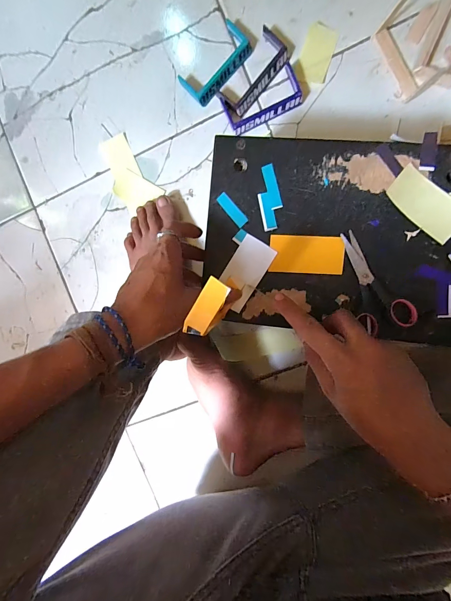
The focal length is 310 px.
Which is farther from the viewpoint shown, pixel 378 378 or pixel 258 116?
pixel 258 116

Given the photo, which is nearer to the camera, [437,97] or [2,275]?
[437,97]

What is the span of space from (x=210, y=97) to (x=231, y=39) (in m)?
0.084

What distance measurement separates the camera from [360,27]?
1.365 ft

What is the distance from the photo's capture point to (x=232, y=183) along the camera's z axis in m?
0.335

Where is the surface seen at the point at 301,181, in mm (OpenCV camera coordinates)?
(81, -126, 323)

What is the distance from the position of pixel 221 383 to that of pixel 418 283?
26.7 centimetres

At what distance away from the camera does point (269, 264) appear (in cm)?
33.4

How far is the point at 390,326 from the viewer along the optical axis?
315mm

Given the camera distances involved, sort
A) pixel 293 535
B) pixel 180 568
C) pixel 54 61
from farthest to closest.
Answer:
pixel 54 61, pixel 293 535, pixel 180 568

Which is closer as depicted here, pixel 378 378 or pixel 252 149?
pixel 378 378

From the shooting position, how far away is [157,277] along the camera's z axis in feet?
0.886

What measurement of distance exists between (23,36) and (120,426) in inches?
24.30

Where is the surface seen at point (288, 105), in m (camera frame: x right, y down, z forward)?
(0.088, -0.273, 0.429)

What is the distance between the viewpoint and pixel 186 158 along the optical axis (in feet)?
1.536

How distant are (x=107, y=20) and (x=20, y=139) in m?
0.230

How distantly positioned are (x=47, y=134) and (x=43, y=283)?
0.241 m

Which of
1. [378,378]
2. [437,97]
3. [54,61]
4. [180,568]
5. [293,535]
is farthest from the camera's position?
[54,61]

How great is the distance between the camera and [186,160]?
0.469m

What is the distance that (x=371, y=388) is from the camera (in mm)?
248

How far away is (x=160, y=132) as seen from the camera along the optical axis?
46.9cm

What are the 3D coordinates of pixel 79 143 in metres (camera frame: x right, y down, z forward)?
(-0.233, -0.251, 0.487)

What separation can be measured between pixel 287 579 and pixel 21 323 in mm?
527
